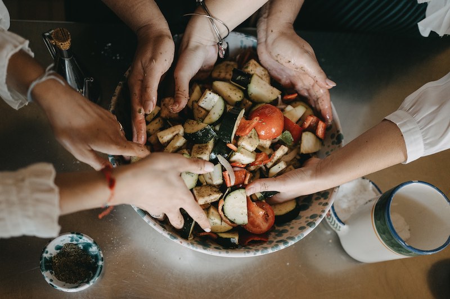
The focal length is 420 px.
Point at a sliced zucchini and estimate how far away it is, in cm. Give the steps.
Position in the image: (230, 124)
Opposite edges: (223, 141), (238, 107)
Size in the image = √((238 - 223)² + (141 - 107)²) = 37 px
True size ≈ 6.4 cm
Distance = focal length × true size / size in the image = 420 × 6.4 / 37 = 72.6 cm
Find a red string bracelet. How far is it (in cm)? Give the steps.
Position in the image: (111, 188)
Opposite edges: (106, 215), (109, 165)
Size in the image = √((109 - 106)² + (215 - 165)²) = 50 px
True size ≈ 6.6 cm
Distance = focal length × true size / size in the image = 420 × 6.6 / 50 = 55.4 cm
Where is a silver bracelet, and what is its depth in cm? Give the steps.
Position in the image: (43, 79)
Opposite edges: (26, 93), (55, 72)
Size in the image = √((55 - 26)² + (93 - 72)²) = 36 px
True size ≈ 5.3 cm
Distance = focal length × true size / size in the image = 420 × 5.3 / 36 = 61.8 cm
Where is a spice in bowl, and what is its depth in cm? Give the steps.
Position in the image: (71, 262)
Opposite edges: (41, 271), (102, 253)
Size in the image = √((102 - 41)² + (271 - 253)²) = 64 px
True size ≈ 10.6 cm
Distance = focal length × true size / size in the image = 420 × 10.6 / 64 = 69.6 cm
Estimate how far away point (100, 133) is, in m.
0.622
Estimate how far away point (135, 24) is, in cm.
83.4
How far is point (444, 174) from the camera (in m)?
0.938
